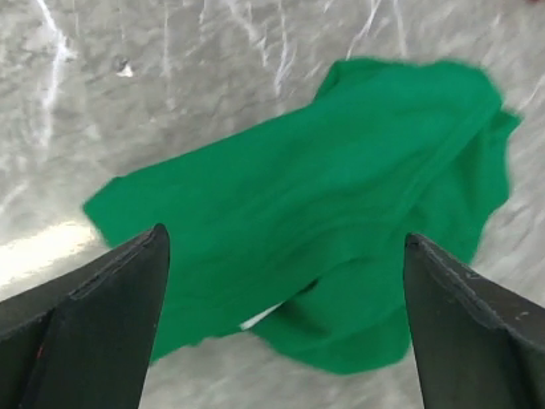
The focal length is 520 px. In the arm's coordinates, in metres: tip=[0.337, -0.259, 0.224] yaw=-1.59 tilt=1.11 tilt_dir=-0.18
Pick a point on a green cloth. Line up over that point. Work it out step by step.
Green cloth: pixel (312, 197)
Going straight down, the gripper lands at: (217, 261)
Gap right in the image ≈ 0.049 m
Gap up in the image ≈ 0.036 m
Image right, in the arm's axes = (cos(yaw), sin(yaw)) = (cos(-1.59), sin(-1.59)) = (-0.019, -1.000)
Image up, in the arm's axes = (-sin(yaw), cos(yaw)) = (1.000, -0.019)
Move = gap right * image right + gap up * image up = 0.049 * (-0.019, -1.000) + 0.036 * (1.000, -0.019) = (0.035, -0.050) m
New position = tip + move = (0.337, -0.259) + (0.035, -0.050) = (0.372, -0.309) m
Distance to move = sqrt(0.035^2 + (-0.050)^2) = 0.061 m
Already lined up (within 0.02 m)? 0.061 >= 0.02, so no
